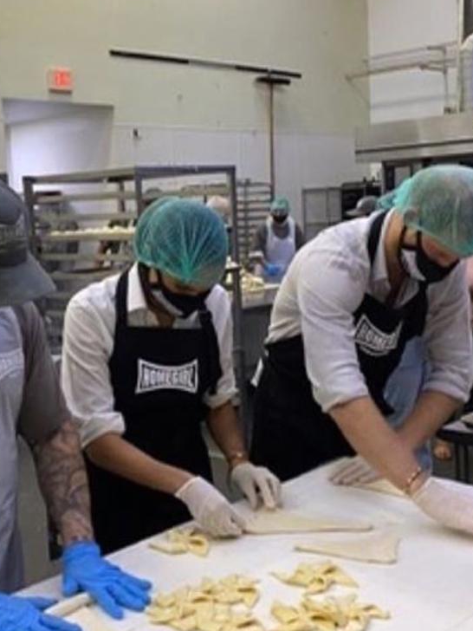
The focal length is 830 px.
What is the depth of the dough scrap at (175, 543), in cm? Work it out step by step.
Edges: (149, 541), (210, 543)
Physical span ≈ 10.1 cm
Span in pixels = sqrt((210 - 149)^2 + (543 - 541)^2) = 61 px
Distance = focal length * physical span / span in pixels = 830 * 10.1 / 61 = 137.4 cm
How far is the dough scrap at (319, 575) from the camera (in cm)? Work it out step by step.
Edges: (278, 581), (348, 575)
Physical span ≈ 10.5 cm
Span in pixels = sqrt((348 - 278)^2 + (581 - 575)^2) = 70 px
Distance = focal length * physical span / span in pixels = 830 * 10.5 / 70 = 124.5 cm
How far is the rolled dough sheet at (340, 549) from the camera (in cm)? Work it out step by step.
Edges: (296, 544), (398, 555)
Physical span ≈ 16.5 cm
Span in pixels = sqrt((398 - 296)^2 + (555 - 544)^2) = 103 px
Distance = focal length * physical span / span in pixels = 830 * 16.5 / 103 = 133.0 cm
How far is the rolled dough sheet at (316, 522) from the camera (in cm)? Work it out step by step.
Edges: (245, 528), (371, 524)
Physical span ≈ 22.1 cm
Span in pixels = sqrt((371 - 245)^2 + (528 - 524)^2) = 126 px
Distance = focal length * physical span / span in pixels = 830 * 22.1 / 126 = 145.6 cm
